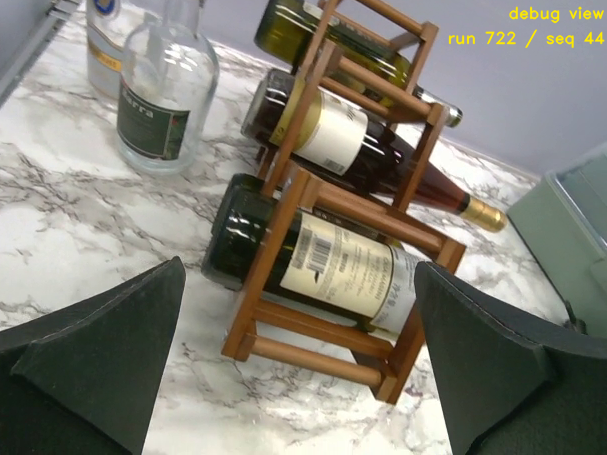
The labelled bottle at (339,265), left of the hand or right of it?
right
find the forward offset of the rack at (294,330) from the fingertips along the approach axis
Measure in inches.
about 1.3 inches
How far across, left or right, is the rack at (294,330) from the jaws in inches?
0.3 inches to the left
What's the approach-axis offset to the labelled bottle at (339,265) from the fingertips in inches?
about 2.9 inches
